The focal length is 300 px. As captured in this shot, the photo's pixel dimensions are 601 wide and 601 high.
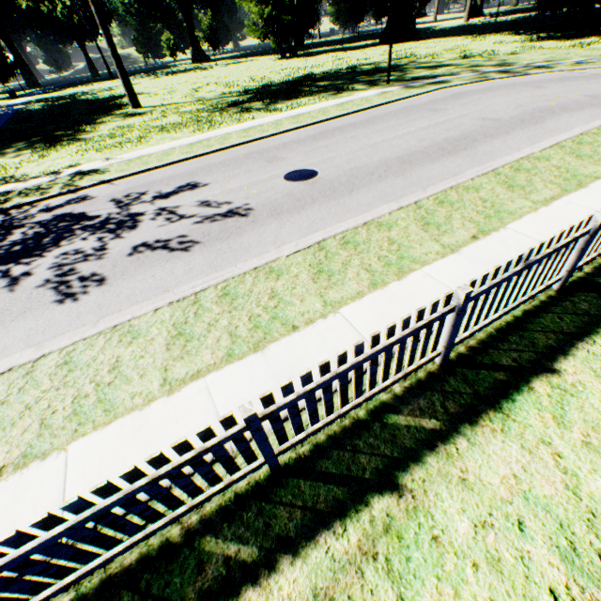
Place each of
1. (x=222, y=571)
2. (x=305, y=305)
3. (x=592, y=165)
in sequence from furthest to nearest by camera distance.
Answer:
(x=592, y=165)
(x=305, y=305)
(x=222, y=571)

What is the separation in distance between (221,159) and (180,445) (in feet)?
39.0

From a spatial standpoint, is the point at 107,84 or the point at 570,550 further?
the point at 107,84

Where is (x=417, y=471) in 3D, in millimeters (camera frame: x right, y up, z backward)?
(1218, -1786, -3131)

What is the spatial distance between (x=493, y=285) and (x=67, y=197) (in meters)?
13.4

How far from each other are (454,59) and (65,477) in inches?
1276

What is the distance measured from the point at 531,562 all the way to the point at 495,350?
228 centimetres

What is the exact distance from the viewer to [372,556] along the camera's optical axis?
2688 mm

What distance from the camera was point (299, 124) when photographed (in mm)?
14016

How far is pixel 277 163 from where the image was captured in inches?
420

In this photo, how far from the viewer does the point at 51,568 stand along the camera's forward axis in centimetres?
243

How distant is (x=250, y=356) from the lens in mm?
4383

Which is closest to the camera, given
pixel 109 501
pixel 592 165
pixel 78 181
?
pixel 109 501

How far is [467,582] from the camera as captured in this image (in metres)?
2.50

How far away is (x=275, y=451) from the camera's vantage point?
3.17 metres

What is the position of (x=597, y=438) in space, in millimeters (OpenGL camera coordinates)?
(3124, -1446, -3158)

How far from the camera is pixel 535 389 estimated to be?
362cm

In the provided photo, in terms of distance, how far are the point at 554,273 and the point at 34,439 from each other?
24.7 ft

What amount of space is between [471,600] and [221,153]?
14010mm

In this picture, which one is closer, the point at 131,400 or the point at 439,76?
the point at 131,400

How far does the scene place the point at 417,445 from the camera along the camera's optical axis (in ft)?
10.9

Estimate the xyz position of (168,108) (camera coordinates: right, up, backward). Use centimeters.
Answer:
(-1006, 1464, -2291)

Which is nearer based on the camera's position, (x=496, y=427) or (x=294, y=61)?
(x=496, y=427)
